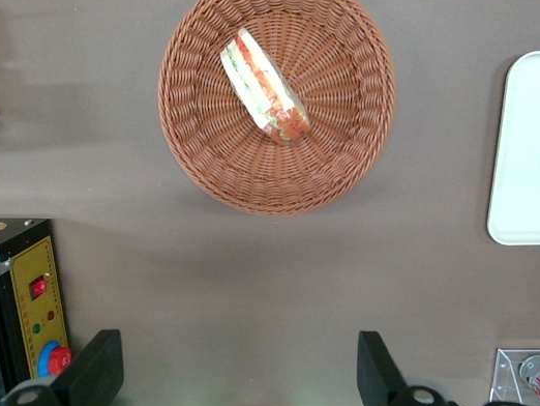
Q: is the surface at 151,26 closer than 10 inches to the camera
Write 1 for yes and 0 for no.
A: 0
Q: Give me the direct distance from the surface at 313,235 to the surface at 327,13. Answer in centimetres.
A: The distance from the surface at 313,235 to the surface at 327,13 is 29.8 centimetres.
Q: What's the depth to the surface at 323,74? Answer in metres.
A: From the viewpoint of this photo, the surface at 323,74 is 0.525 metres away.
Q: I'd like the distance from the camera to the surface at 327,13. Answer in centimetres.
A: The range from the camera to the surface at 327,13 is 49.0 centimetres.
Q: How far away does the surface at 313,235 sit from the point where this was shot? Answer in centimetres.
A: The distance between the lens and the surface at 313,235 is 59.5 centimetres.
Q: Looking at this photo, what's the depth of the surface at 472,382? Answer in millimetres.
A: Looking through the camera, the surface at 472,382 is about 648 millimetres away.
